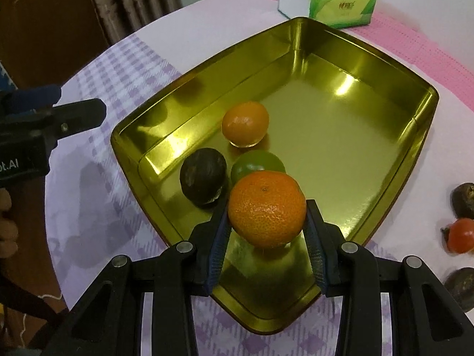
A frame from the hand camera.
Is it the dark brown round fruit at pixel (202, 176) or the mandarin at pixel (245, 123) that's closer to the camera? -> the dark brown round fruit
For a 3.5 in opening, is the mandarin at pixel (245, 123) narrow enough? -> yes
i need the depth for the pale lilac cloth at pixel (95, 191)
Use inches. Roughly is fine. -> 7 in
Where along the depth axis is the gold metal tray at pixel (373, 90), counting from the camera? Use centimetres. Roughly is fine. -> 21 cm
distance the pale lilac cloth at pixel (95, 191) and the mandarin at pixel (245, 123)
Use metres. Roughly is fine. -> 0.17 m
